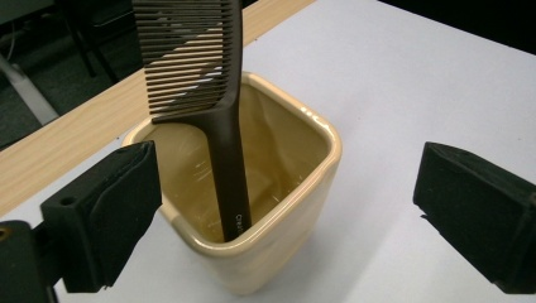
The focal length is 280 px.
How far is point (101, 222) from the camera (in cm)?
6.5
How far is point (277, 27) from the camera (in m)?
0.367
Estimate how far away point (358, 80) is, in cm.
30.8
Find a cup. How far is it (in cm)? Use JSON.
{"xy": [291, 140], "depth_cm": 16.0}
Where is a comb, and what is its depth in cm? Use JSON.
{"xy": [188, 29], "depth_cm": 12.7}
